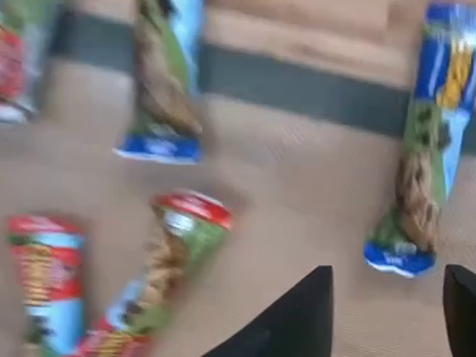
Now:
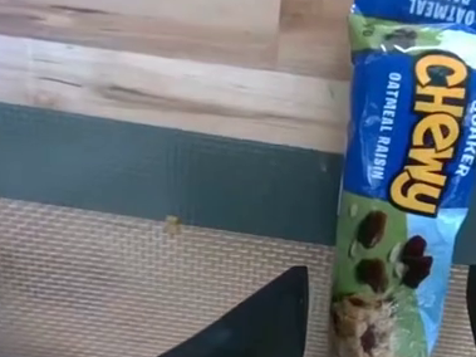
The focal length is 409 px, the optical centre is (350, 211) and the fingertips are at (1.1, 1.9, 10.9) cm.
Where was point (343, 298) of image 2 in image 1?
[409, 151]
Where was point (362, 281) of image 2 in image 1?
[419, 141]
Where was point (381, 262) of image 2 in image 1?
[428, 132]
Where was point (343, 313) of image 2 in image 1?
[410, 160]
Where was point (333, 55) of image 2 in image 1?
[411, 39]
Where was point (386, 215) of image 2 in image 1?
[432, 110]
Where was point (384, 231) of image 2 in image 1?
[431, 117]
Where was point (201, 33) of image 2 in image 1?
[349, 24]
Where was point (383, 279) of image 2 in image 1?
[428, 141]
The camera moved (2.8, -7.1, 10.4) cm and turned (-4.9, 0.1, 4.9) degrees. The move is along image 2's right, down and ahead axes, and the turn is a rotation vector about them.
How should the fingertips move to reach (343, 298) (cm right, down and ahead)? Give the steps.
Same point in image 1: (409, 151)
Lens distortion: small
With the camera's turn undone = (409, 151) rotated by (4.9, -0.1, -4.9) degrees = (402, 110)
Shift in y = 110 - 298 = -188 px
Pixels from centre = 110 - 211 = -101 px
Depth = (focal length * move down - pixels from centre * move ahead) / shift = (409 * (-7.1) - (-101) * 10.4) / (-188) = (-2903.9 - (-1050.4)) / (-188) = -1853.5 / (-188) = 9.9 cm
Right of the camera = (x - centre x) * depth / focal length = (343 - 350) * 9.9 / 409 = -0.2 cm
Down from the camera = (y - centre y) * depth / focal length = (298 - 211) * 9.9 / 409 = 2.1 cm
From the fingertips = (right, down, depth) - fingertips = (-0.2, 2.1, 9.9) - (1.1, 1.9, 10.9) = (-1.3, 0.2, -1.0) cm
If I closed now, would that point be between the fingertips? yes
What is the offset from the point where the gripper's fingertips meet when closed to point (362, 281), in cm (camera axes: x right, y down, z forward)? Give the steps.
Same point in image 1: (419, 141)
Lens distortion: small
With the camera's turn undone = (419, 141) rotated by (4.9, -0.1, -4.9) degrees = (412, 99)
Shift in y = 99 - 281 = -182 px
Pixels from centre = 99 - 211 = -112 px
Depth = (focal length * move down - pixels from centre * move ahead) / shift = (409 * (-7.1) - (-112) * 10.4) / (-182) = (-2903.9 - (-1164.8)) / (-182) = -1739.1 / (-182) = 9.6 cm
Right of the camera = (x - centre x) * depth / focal length = (362 - 350) * 9.6 / 409 = 0.3 cm
Down from the camera = (y - centre y) * depth / focal length = (281 - 211) * 9.6 / 409 = 1.6 cm
From the fingertips = (right, down, depth) - fingertips = (0.3, 1.6, 9.6) - (1.1, 1.9, 10.9) = (-0.8, -0.3, -1.3) cm
If I closed now, would that point be between the fingertips? yes
